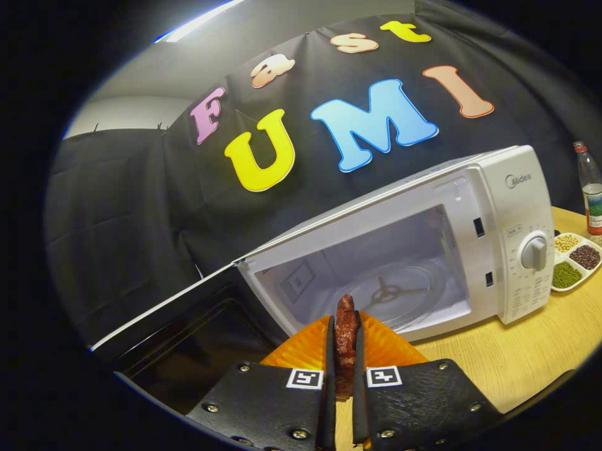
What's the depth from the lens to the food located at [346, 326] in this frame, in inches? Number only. 4.4
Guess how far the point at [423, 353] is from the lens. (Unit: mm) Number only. 177
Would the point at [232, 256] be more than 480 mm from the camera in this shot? Yes
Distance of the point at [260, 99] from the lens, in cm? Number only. 68.2
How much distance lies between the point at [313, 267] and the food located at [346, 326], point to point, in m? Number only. 0.337
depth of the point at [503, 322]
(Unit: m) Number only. 0.119
